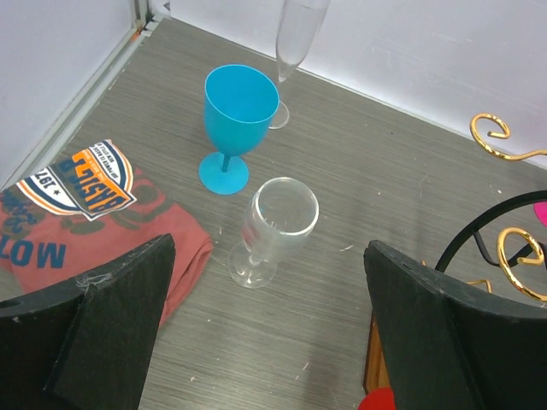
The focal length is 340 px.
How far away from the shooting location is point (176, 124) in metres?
0.520

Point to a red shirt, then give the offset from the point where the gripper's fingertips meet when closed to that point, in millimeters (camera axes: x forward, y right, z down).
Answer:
(102, 213), offset (240, -198, -9)

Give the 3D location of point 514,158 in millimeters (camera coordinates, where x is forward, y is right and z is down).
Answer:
(283, 207, -41)

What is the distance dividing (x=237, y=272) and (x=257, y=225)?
0.547ft

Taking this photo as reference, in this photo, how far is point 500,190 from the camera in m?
0.628

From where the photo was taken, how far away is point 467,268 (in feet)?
1.737

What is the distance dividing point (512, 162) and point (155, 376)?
741 mm

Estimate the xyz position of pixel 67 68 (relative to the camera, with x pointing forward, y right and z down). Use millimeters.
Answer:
(509, -318, -213)

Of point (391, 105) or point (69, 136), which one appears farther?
point (391, 105)

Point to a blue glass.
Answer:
(238, 111)

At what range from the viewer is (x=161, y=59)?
573mm

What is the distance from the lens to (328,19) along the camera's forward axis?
572 millimetres

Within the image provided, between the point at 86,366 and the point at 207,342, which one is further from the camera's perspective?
the point at 207,342

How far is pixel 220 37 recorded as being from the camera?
0.632 metres

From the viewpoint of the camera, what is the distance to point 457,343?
0.076m

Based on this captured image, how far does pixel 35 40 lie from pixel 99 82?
143 millimetres

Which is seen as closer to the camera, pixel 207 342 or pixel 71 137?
pixel 207 342

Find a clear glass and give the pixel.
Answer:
[275, 224]

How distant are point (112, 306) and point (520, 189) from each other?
763mm

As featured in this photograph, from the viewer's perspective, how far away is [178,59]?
22.90 inches
